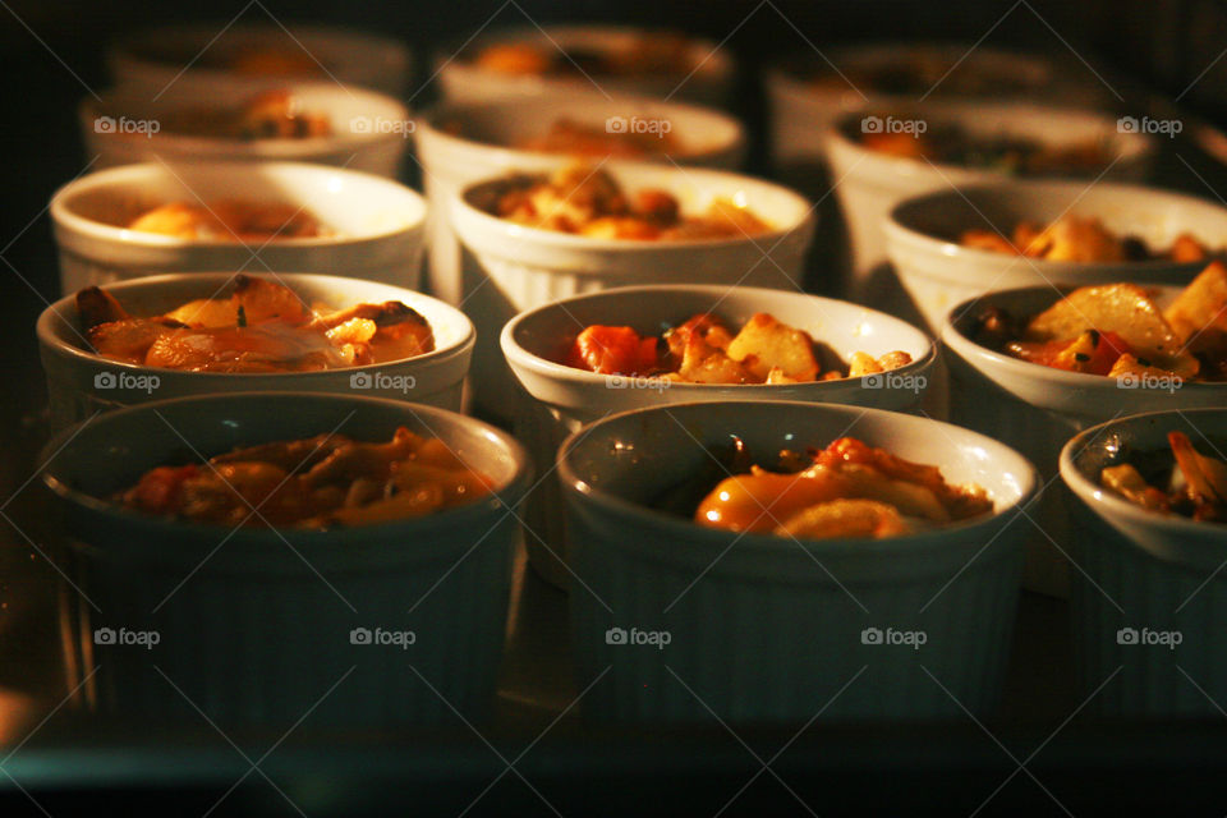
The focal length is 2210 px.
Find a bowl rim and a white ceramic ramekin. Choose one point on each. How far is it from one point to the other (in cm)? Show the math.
Bowl rim: at (283, 532), depth ≈ 37.7 cm
White ceramic ramekin: at (281, 580), depth ≈ 38.0 cm
Difference across the image ≈ 0.9 cm
Depth difference = 38.0 - 37.7 = 0.3 cm
Straight-line distance = √(difference across the image² + depth difference²) = √(0.9² + 0.3²) = 0.9 cm
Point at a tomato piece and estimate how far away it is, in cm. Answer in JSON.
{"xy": [612, 350], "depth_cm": 47.9}
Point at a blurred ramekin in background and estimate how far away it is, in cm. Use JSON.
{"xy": [302, 188], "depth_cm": 59.3}
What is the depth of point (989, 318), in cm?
49.7
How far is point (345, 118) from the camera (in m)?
0.69
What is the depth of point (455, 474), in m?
0.41
